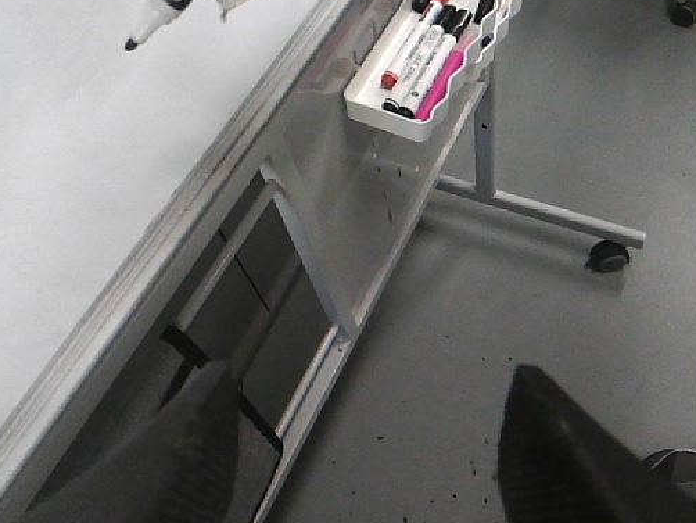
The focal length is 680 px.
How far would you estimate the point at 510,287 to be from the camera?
1.233 m

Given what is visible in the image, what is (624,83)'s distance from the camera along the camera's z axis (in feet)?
4.676

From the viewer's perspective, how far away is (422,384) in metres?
1.171

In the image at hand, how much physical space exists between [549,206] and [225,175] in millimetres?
919

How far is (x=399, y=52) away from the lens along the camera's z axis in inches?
24.50

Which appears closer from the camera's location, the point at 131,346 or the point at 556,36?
the point at 131,346

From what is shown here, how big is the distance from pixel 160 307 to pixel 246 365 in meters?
0.725

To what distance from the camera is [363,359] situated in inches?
47.73

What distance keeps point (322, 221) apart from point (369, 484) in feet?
2.016

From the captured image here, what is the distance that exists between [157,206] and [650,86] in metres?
1.316

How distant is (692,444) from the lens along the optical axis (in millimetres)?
1057

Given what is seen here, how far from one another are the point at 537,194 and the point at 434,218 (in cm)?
20.6

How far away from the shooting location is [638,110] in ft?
4.551

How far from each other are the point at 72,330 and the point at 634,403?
975 mm

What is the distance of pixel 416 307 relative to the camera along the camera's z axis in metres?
1.245

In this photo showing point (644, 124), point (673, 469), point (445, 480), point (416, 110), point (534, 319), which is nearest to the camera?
point (416, 110)

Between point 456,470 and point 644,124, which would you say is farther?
point 644,124

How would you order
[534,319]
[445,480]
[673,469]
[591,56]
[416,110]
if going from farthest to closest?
[591,56] → [534,319] → [445,480] → [673,469] → [416,110]

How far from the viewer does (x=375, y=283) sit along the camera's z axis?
82.0 centimetres

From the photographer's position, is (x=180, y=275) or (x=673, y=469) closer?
(x=180, y=275)

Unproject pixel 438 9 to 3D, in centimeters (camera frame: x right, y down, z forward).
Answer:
(8.7, -24.3, 64.5)

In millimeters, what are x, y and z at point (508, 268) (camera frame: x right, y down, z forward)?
(295, 13, 1253)

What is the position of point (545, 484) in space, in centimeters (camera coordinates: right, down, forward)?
(2.6, 3.0, 9.3)
